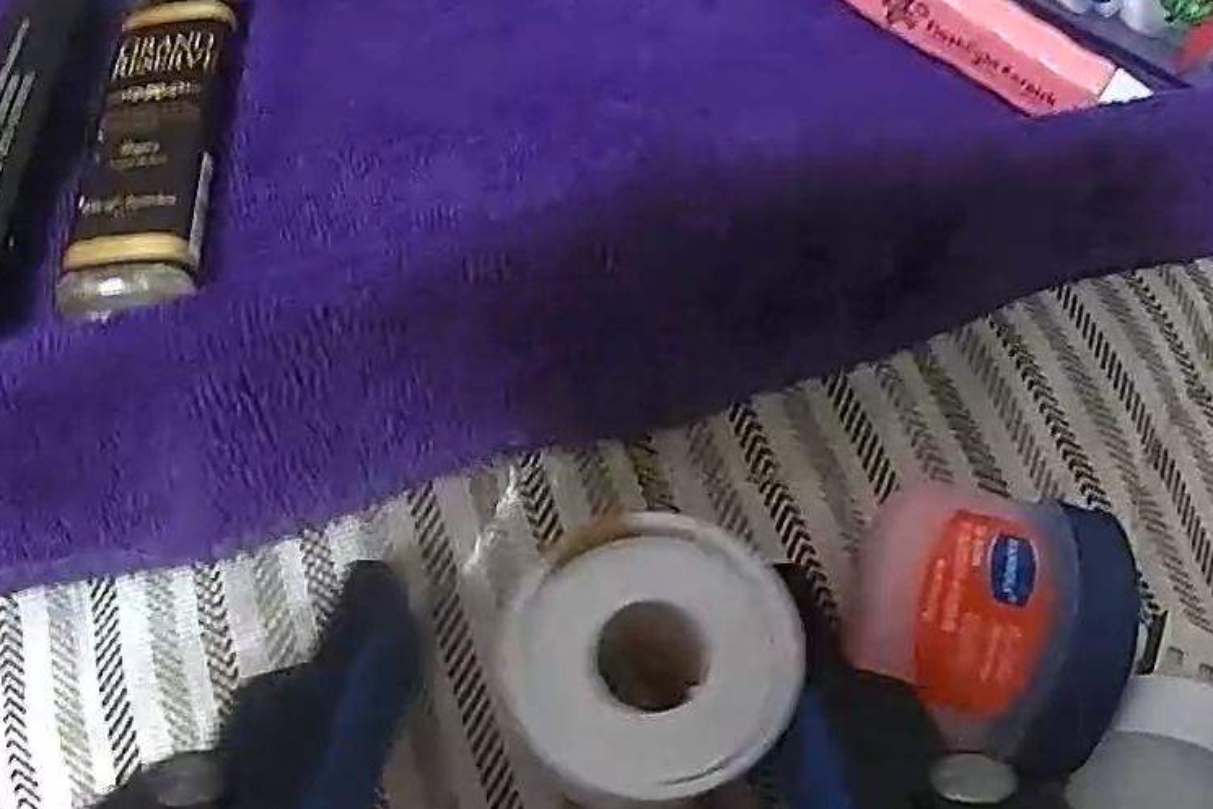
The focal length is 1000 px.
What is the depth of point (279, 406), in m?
0.112
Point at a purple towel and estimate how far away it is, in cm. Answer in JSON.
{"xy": [551, 272], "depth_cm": 11.1}
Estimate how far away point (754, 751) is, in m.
0.092
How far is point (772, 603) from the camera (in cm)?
9.8
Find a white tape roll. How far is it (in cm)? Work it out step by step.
Pixel: (650, 663)
Edges: (544, 766), (755, 556)
Size in pixels = sqrt((755 - 544)**2 + (766 - 556)**2) = 298 px
Real size ~ 3.0 cm
Depth = focal length * real size / size in pixels = 1000 * 3.0 / 298 = 10.1 cm
